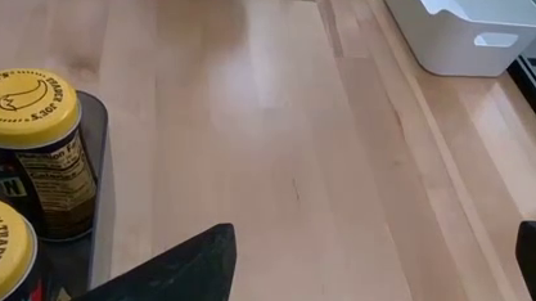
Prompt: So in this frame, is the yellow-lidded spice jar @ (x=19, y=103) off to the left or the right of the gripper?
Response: left

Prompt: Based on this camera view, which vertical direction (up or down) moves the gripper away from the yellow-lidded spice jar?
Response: down

